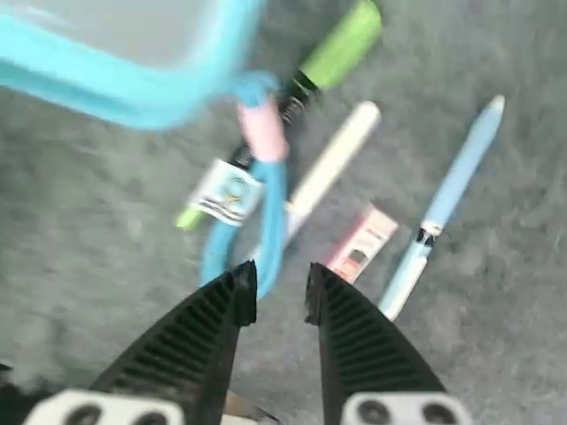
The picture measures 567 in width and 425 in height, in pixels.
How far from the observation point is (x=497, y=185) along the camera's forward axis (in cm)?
21.1

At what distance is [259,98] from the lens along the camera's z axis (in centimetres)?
17.2

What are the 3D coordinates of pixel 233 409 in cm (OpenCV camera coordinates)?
(-3.8, 13.0, 26.4)

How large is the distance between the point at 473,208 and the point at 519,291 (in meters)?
0.06

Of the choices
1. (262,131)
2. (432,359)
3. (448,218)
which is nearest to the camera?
(262,131)

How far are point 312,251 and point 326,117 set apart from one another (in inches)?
2.93

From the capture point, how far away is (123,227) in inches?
8.72

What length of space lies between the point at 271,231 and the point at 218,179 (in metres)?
0.04

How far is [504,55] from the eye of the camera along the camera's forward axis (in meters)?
0.19

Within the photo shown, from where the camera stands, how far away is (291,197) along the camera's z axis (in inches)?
8.43

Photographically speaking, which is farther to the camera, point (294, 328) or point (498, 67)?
point (294, 328)

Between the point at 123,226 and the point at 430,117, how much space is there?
17.3cm

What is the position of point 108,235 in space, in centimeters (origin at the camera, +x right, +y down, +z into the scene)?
(-10.2, 1.2, 22.3)

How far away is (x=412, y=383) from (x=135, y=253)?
0.603 ft

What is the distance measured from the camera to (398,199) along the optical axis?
8.44 inches

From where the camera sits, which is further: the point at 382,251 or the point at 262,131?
the point at 382,251

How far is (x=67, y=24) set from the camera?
0.18 metres

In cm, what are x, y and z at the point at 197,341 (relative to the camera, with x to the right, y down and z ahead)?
(-2.2, 3.0, 9.4)

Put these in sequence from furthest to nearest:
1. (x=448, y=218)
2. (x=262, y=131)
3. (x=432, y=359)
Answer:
(x=432, y=359) → (x=448, y=218) → (x=262, y=131)

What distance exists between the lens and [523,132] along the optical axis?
7.94 inches

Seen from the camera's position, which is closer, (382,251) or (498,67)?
(498,67)

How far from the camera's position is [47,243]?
0.23m

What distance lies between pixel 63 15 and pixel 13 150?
0.07 m
